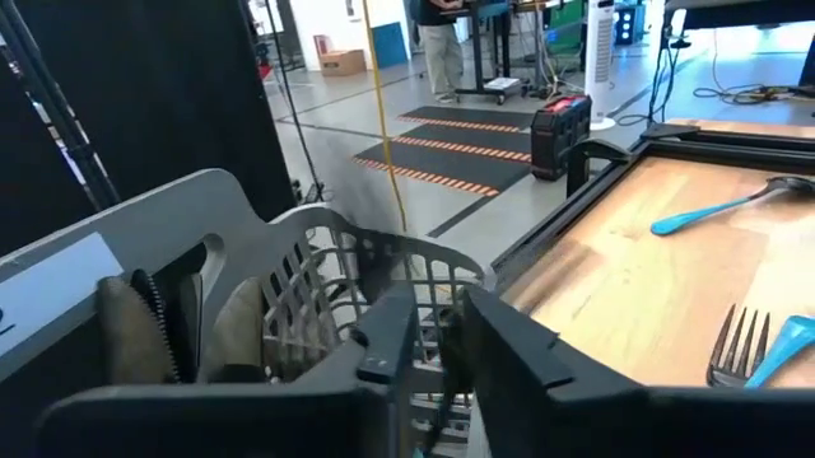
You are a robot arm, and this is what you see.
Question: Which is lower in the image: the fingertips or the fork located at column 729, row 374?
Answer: The fork located at column 729, row 374 is lower in the image.

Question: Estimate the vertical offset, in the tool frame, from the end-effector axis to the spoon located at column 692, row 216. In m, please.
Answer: The TCP, moving up or down in the gripper frame to center on the spoon located at column 692, row 216, needs to go 0.071m down.

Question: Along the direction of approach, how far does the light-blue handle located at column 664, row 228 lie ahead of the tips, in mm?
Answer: 290mm.

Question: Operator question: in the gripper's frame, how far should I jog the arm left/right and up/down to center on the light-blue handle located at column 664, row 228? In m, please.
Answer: The alignment correction needed for the light-blue handle located at column 664, row 228 in the gripper's frame is 0.241m to the right and 0.079m down.

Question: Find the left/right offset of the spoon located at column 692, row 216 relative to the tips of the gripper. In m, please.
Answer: Best guess: 0.274m to the right.

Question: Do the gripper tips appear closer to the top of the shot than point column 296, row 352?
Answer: Yes.

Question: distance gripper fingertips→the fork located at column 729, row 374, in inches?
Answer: About 9.9in from the fork located at column 729, row 374.

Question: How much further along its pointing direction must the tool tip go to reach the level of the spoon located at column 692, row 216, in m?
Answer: The spoon located at column 692, row 216: 0.300m.

